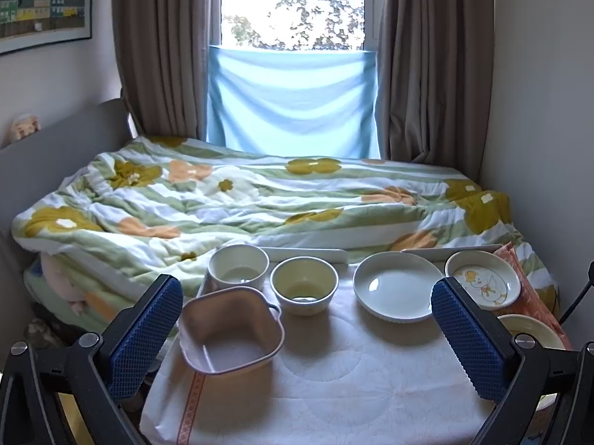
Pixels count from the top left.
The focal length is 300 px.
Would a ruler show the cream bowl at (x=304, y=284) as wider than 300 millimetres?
No
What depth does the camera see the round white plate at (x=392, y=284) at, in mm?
538
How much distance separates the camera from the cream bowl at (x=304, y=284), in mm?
522
